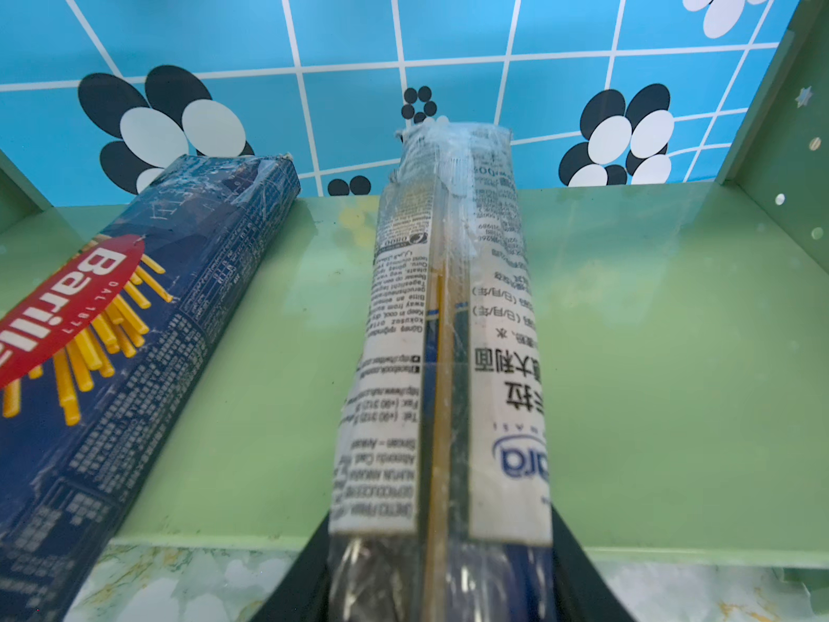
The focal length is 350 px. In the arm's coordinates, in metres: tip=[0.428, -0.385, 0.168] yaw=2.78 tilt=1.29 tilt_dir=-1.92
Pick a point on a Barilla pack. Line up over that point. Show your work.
Barilla pack: at (44, 421)
Spot straight below the gripper: (436, 526)
Offset right in the image: about -0.113 m
Offset up in the image: about 0.017 m
Image right, in the arm's axes = (cos(yaw), sin(yaw)) = (cos(2.78), sin(2.78)) = (-0.935, 0.354)
Image up, in the arm's axes = (-sin(yaw), cos(yaw)) = (-0.354, -0.935)
Move = offset right * image right + offset up * image up = -0.113 * (-0.935, 0.354) + 0.017 * (-0.354, -0.935) = (0.100, -0.056) m
Goal = tip + move = (0.428, -0.385) + (0.100, -0.056) = (0.528, -0.441) m
Length of the move = sqrt(0.100^2 + (-0.056)^2) = 0.115 m
Lined up already (within 0.02 m)? 0.115 >= 0.02, so no
